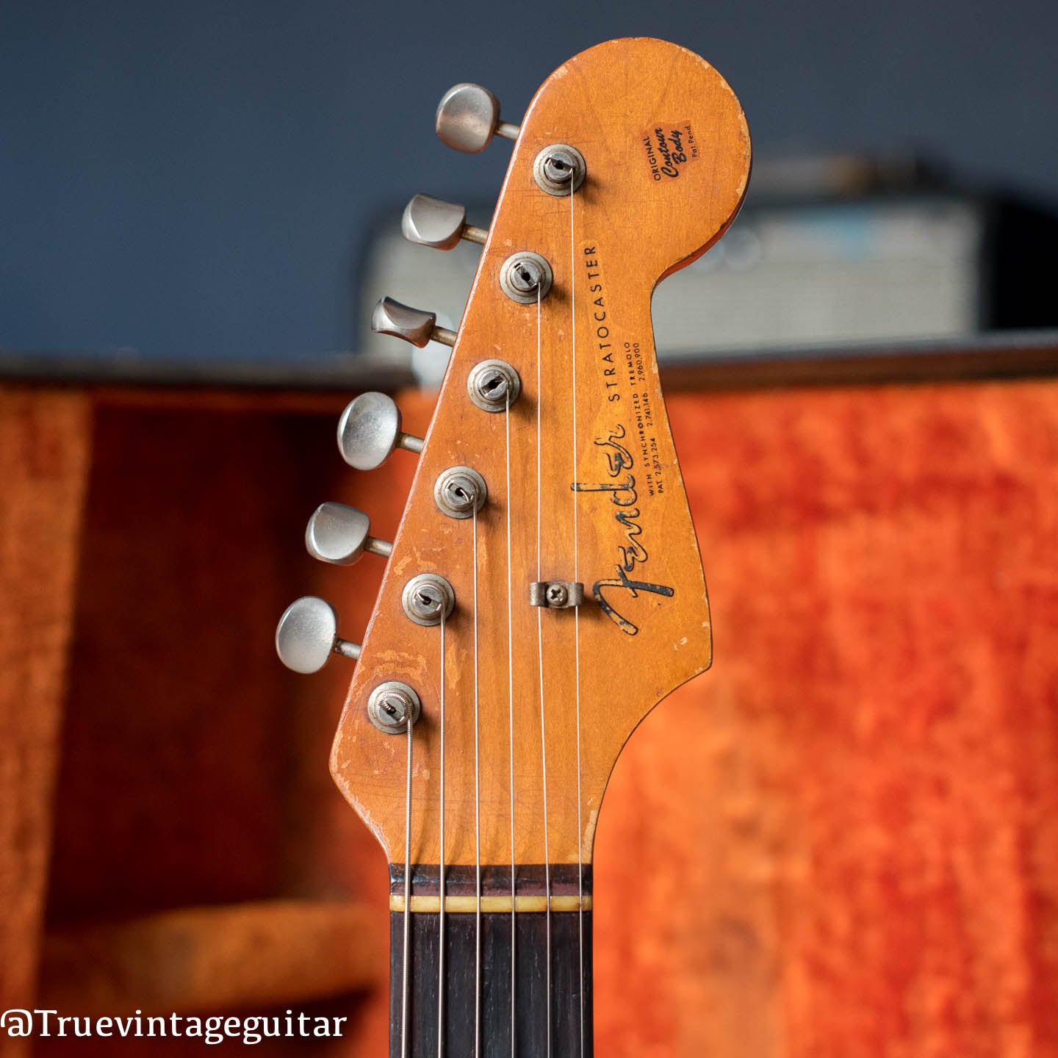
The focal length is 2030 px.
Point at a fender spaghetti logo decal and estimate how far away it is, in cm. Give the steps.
Position in the image: (629, 529)
Opposite edges: (613, 427), (630, 635)
Apparent size = sqrt((630 - 613)^2 + (635 - 427)^2) = 209 px
Physical size ≈ 4.4 cm
Depth = focal length * physical size / apparent size = 2030 * 4.4 / 209 = 42.7 cm
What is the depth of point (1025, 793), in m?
0.533
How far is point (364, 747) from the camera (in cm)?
42.3
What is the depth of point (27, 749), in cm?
53.3
